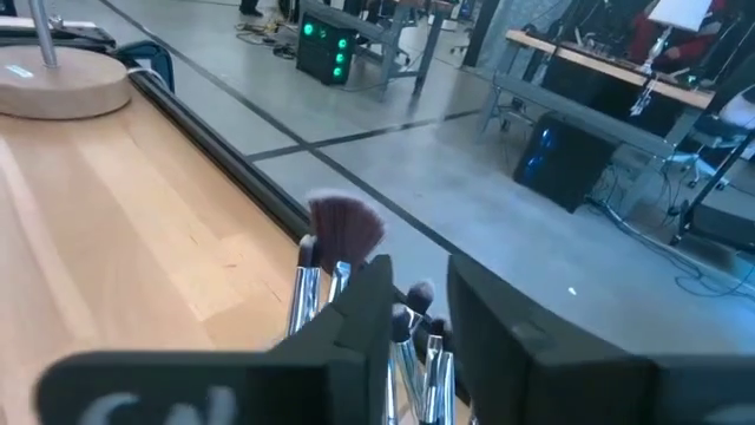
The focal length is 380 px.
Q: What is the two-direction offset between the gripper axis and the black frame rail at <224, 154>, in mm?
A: left by 166 mm, down by 27 mm
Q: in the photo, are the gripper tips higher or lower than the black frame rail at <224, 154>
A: lower
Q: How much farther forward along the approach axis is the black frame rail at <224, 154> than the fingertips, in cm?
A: 29.4 cm
